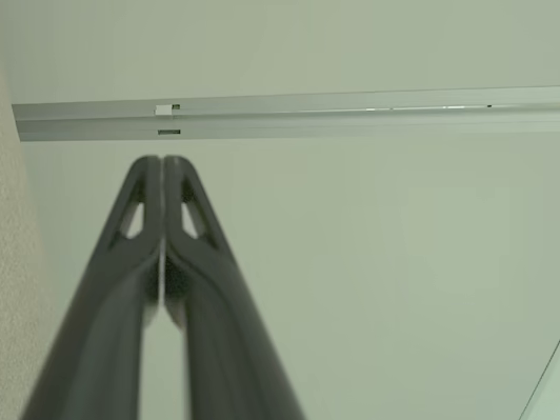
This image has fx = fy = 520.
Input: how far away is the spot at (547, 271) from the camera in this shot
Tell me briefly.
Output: That's 105.6 cm.
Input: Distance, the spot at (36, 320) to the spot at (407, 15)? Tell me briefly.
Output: I get 58.8 cm.
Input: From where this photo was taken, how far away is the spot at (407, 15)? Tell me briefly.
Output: Roughly 70.5 cm.
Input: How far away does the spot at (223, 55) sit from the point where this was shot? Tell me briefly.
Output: Roughly 69.7 cm.
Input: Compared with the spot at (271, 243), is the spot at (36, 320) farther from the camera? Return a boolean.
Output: False
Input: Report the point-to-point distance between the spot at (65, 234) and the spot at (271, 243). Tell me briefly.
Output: Straight line: 36.2 cm.
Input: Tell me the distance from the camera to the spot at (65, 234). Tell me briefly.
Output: About 86.0 cm.
